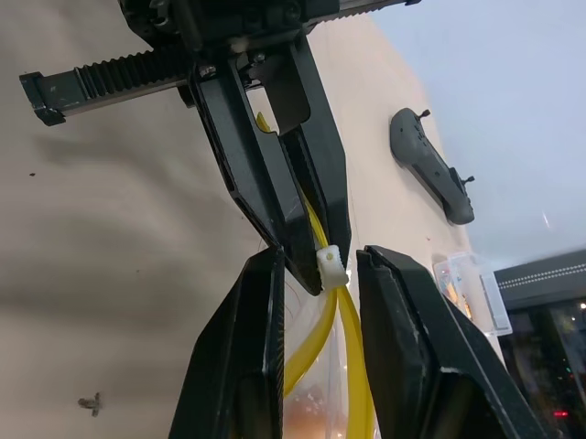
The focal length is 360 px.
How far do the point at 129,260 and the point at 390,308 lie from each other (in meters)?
0.12

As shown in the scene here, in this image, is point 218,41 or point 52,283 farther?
point 52,283

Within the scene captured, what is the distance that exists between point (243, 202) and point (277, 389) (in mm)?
54

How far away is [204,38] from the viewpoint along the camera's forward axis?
0.305 feet

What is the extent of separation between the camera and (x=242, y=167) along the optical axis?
0.10 m

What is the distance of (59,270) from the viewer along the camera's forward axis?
0.440ft

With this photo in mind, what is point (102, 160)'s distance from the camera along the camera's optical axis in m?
0.16

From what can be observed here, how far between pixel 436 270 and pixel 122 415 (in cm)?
38.7

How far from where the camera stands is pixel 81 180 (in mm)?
151

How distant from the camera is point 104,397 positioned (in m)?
0.13

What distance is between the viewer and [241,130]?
0.10 m

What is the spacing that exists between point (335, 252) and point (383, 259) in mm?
24

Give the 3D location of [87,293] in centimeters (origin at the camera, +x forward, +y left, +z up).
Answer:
(13.9, 7.9, -2.8)

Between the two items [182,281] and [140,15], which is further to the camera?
[182,281]

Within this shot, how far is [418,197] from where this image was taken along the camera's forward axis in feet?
1.59

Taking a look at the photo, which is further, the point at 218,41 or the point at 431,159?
the point at 431,159

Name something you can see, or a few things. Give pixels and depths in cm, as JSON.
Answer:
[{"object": "small white slider", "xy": [328, 266], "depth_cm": 10.6}]

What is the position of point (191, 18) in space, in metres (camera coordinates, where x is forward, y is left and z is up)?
(0.092, 0.026, 0.053)
